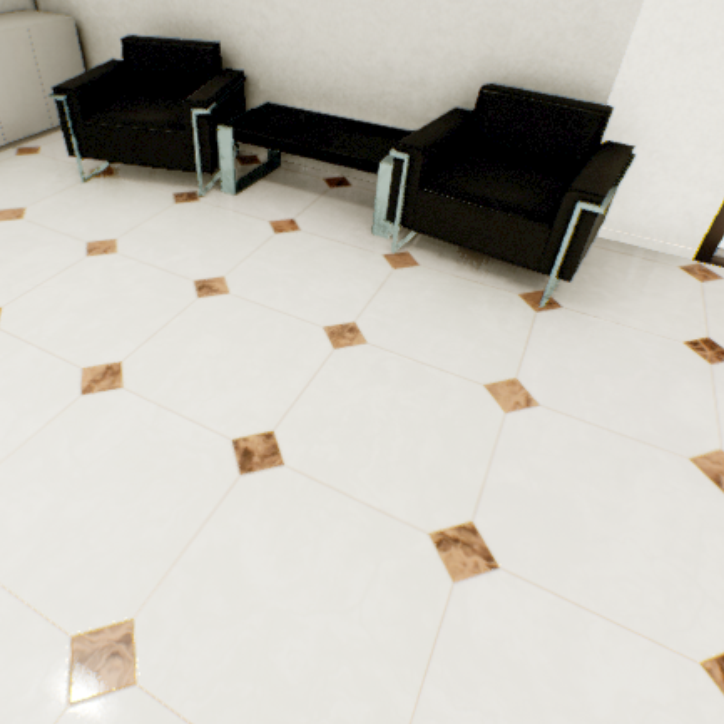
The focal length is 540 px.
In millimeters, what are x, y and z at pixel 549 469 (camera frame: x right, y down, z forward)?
(652, 363, 2051)

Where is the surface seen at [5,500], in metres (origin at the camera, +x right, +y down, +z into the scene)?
(-1.16, 0.45, 1.69)

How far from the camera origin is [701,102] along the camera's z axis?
2.79 meters

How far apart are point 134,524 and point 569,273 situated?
7.06 feet

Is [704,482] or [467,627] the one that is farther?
[704,482]

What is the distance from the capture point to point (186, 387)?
2.13 meters

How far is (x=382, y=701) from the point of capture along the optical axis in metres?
1.46

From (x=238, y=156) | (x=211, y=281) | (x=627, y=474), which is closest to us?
(x=627, y=474)

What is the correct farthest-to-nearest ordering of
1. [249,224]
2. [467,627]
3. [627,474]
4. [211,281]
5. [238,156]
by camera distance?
1. [238,156]
2. [249,224]
3. [211,281]
4. [627,474]
5. [467,627]

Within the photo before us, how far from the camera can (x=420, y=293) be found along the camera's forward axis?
2773mm

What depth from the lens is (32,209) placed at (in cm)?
304

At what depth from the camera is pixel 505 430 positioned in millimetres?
2160

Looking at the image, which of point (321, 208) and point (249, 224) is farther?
point (321, 208)

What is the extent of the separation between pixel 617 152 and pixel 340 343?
1745mm

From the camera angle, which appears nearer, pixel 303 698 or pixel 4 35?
pixel 303 698

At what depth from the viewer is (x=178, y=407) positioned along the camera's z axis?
2.05 metres

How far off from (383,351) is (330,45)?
219cm

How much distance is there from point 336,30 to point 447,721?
3.46 m

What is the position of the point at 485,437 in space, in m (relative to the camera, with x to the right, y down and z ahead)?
(0.45, 0.27, 2.12)

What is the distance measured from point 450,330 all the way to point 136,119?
2.36 metres

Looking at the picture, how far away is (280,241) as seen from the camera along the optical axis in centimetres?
302

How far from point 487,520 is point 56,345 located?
1.87 metres

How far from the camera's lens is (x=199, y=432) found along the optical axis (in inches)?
78.0
